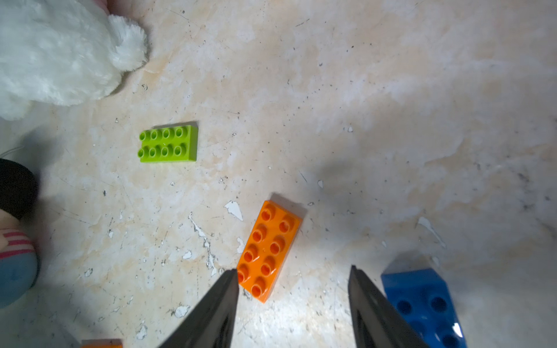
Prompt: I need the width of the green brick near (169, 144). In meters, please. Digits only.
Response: 0.031

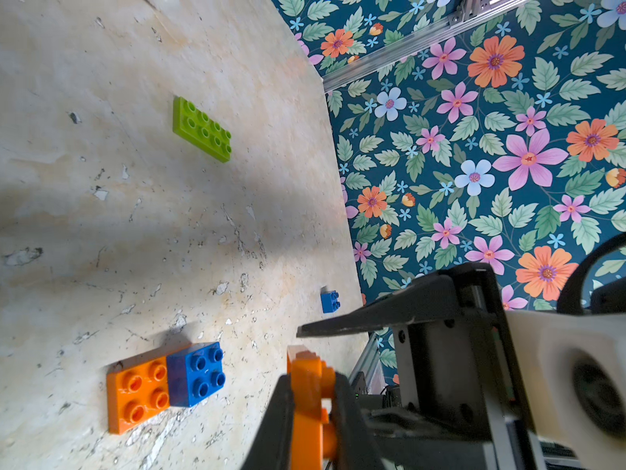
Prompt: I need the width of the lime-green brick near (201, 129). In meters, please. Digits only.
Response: 0.031

